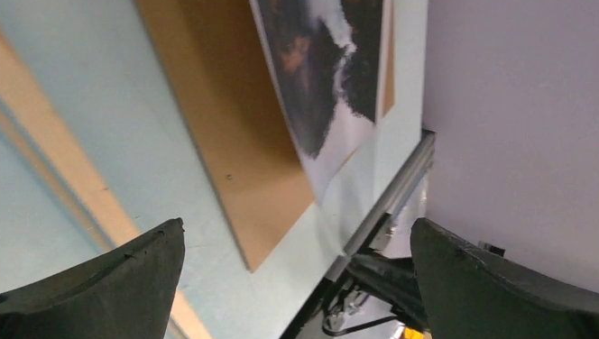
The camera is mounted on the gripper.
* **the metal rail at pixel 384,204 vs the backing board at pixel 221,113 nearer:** the backing board
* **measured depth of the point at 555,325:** 2.5 inches
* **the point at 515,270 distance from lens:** 3.6 inches
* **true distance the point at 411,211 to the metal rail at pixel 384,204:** 6.7 inches
